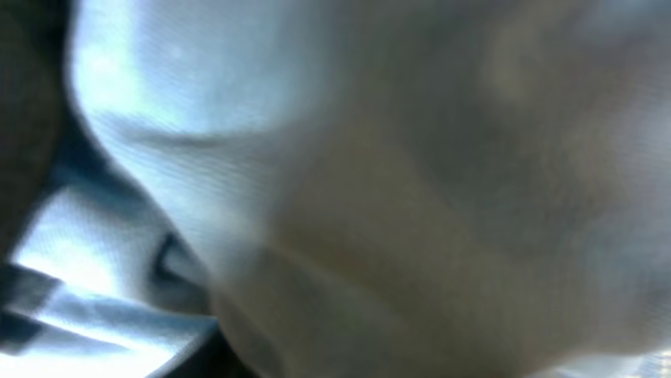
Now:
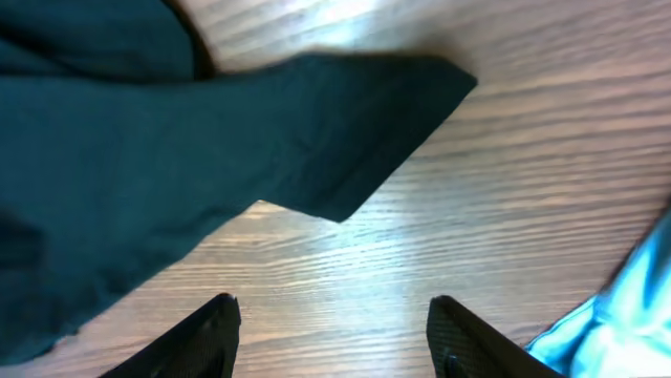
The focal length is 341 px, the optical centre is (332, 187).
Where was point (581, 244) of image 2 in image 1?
out of view
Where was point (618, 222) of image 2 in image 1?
out of view
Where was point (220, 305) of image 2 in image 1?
on the gripper
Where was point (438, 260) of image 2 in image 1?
out of view
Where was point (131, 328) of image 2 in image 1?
out of view
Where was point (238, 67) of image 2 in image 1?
out of view
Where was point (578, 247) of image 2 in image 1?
out of view
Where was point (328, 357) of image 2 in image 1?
out of view
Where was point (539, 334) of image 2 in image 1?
out of view
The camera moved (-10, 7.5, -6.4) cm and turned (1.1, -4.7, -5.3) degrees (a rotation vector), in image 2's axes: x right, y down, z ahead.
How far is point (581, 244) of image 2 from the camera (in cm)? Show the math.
In image 1: out of view, so can't triangulate
Depth by eye ≈ 19.6 cm
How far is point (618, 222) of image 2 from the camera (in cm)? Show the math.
In image 1: out of view, so can't triangulate
Depth by eye ≈ 18.6 cm
